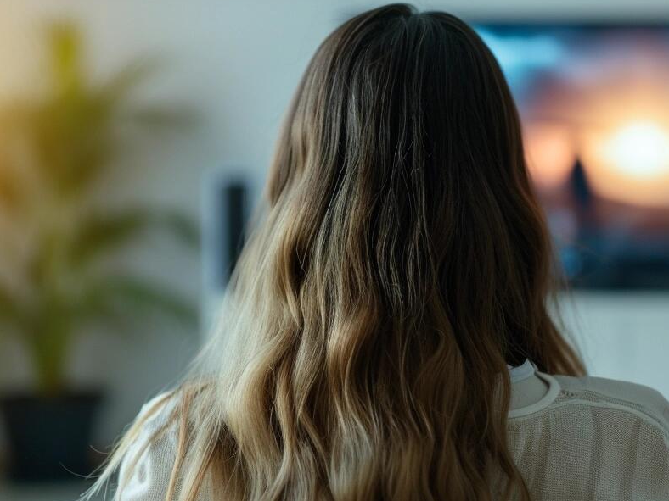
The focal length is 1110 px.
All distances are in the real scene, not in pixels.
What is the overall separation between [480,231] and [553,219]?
9.61 feet

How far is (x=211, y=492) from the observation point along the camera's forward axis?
2.87 feet

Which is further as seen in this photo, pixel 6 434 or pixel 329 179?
pixel 6 434

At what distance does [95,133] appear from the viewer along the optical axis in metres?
3.81

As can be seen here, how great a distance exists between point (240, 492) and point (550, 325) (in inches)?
13.1

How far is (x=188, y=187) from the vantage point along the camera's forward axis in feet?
13.3

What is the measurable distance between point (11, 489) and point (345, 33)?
3.09 metres

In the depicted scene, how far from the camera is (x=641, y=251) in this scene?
12.4 ft

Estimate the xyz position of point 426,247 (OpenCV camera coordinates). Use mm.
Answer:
(74, -3, 885)

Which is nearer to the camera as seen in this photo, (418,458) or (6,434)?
(418,458)

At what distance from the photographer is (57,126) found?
3.74 metres

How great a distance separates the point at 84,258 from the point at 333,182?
298 cm

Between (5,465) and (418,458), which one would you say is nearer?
(418,458)

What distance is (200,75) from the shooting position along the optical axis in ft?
13.2

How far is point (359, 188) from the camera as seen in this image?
90cm

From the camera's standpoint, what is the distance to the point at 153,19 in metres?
4.01

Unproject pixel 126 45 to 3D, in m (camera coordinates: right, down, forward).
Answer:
(-0.74, -0.73, 4.01)

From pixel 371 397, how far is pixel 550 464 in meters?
0.15

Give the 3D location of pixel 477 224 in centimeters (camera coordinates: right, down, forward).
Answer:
(12, -2, 91)

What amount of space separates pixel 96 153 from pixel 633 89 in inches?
72.4

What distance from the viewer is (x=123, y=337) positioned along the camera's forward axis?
4095 mm
